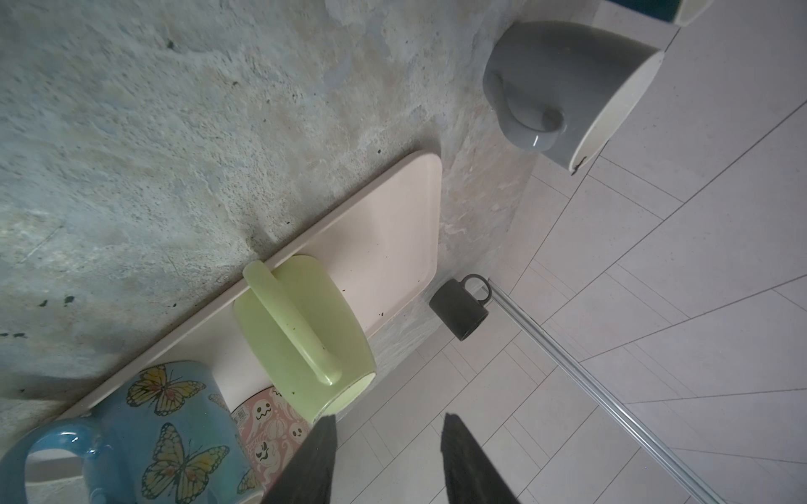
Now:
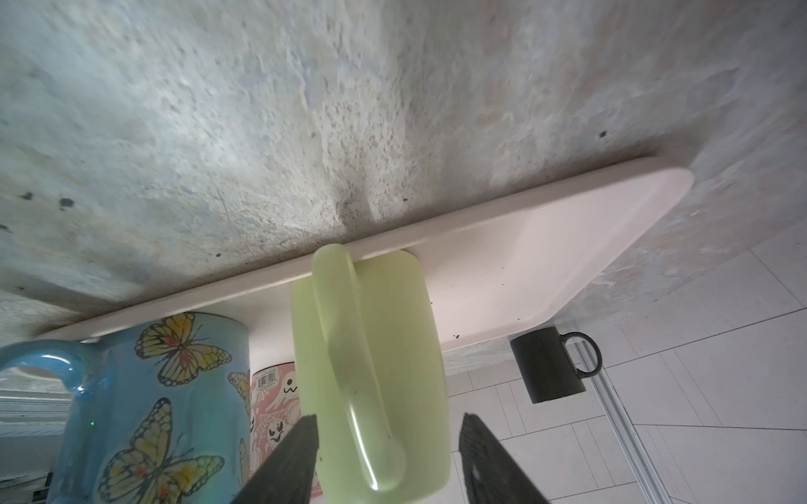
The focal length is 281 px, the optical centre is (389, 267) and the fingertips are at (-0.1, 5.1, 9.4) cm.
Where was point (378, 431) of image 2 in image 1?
[315, 345]
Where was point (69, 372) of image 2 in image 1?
[79, 441]
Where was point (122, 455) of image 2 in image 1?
[150, 468]
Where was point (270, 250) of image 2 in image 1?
[210, 288]
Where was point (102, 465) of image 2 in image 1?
[138, 481]
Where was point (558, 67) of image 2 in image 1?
[333, 133]
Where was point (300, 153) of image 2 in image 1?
[214, 218]
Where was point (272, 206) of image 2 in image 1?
[205, 255]
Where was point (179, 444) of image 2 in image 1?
[191, 445]
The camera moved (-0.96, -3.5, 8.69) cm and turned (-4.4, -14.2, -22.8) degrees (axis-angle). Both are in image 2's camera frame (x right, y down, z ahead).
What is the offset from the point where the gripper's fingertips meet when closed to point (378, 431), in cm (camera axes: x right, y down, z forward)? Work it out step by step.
In image 1: (315, 345)
Lens distortion: small
Corrected for the turn = (315, 345) rotated by (4.4, 14.2, 22.8) degrees = (366, 300)
Parallax in y = 300 - 431 = -131 px
Pixels from centre = 300 - 267 = 33 px
Depth = (focal length * move down - pixels from centre * move ahead) / parallax = (281 * (-3.5) - 33 * 8.69) / (-131) = (-983.5 - 286.77) / (-131) = -1270.27 / (-131) = 9.7 cm
Right of the camera: about -0.4 cm
Down from the camera: about 5.2 cm
From the fingertips = (right, down, depth) - fingertips = (-0.4, 5.2, 9.7) - (-0.1, 5.1, 9.4) = (-0.3, 0.1, 0.3) cm
Between the fingers? yes
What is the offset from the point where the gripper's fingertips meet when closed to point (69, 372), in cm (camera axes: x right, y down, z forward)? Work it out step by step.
In image 1: (79, 441)
Lens distortion: small
Corrected for the turn = (79, 441) rotated by (4.4, 14.2, 22.8) degrees = (179, 291)
Parallax in x = 179 - 69 = 110 px
Pixels from centre = 179 - 389 = -210 px
Depth = (focal length * move right - pixels from centre * move ahead) / parallax = (281 * (-0.96) - (-210) * 8.69) / 110 = (-269.76 - (-1824.9)) / 110 = 1555.14 / 110 = 14.1 cm
Right of the camera: about -16.1 cm
Down from the camera: about 4.8 cm
From the fingertips = (right, down, depth) - fingertips = (-16.1, 4.8, 14.1) - (-0.1, 5.1, 9.4) = (-16.0, -0.3, 4.7) cm
Between the fingers? no
